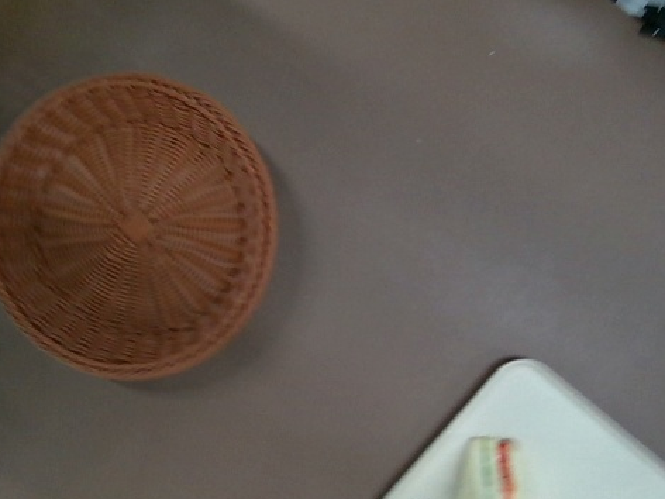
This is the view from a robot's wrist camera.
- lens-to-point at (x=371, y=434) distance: 561 millimeters.
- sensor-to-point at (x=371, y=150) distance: 566 millimeters.
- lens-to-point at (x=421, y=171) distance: 565 millimeters.
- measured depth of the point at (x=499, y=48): 566 millimeters.
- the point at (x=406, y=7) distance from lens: 568 millimeters.
